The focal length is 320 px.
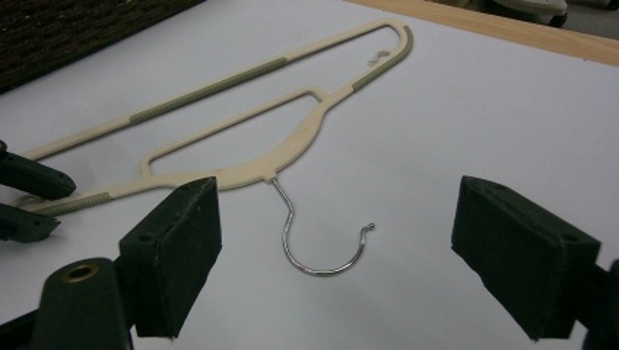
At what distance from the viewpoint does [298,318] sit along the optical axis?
0.511 feet

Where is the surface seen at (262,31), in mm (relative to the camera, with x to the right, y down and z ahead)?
(-53, -162, 357)

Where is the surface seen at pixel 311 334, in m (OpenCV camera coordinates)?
(0.001, 0.076, 0.151)

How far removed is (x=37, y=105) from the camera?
0.296 meters

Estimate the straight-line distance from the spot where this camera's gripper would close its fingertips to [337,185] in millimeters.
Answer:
95

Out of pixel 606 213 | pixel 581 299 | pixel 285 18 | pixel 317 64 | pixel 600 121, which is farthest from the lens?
pixel 285 18

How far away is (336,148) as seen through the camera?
229mm

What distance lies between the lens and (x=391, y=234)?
7.14 inches

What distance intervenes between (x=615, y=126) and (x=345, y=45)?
0.225m

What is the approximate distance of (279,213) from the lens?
0.197 meters

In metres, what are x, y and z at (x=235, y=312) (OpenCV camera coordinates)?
(-0.037, 0.070, 0.160)

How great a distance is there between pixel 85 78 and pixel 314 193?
283 millimetres

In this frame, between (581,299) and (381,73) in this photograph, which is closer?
(581,299)

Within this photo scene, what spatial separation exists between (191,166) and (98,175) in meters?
0.070

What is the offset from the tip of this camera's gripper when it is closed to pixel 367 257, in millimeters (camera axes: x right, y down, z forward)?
(23, 39, 61)

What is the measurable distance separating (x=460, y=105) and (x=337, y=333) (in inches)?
7.61

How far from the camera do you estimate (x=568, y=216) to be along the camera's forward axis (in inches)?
7.03

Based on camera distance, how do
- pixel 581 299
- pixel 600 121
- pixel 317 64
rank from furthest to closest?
pixel 317 64 → pixel 600 121 → pixel 581 299

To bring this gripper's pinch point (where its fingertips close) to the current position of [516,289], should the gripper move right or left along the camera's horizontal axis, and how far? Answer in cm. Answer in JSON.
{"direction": "right", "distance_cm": 4.1}

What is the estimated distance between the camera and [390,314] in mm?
154

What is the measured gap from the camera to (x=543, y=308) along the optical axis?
69mm

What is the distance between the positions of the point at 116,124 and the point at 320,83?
0.586 ft

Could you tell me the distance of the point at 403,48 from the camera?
304 millimetres

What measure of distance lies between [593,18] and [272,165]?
1.914 meters

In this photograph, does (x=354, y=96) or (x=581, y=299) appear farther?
(x=354, y=96)

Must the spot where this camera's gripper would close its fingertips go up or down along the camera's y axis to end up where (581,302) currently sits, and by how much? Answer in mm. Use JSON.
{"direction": "down", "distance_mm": 20}

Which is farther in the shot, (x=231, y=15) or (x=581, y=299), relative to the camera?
(x=231, y=15)
